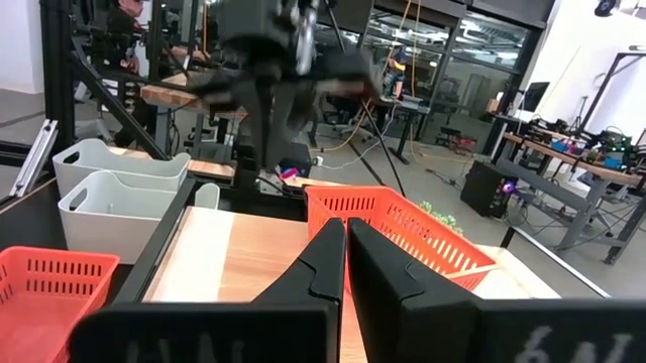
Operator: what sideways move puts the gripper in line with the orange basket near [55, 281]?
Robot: 314 mm to the left
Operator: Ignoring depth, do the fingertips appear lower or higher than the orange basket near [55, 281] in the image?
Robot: Higher
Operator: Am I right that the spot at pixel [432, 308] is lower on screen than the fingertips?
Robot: Yes
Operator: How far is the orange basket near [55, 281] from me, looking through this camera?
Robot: 372 mm
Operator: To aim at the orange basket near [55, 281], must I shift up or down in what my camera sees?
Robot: Down
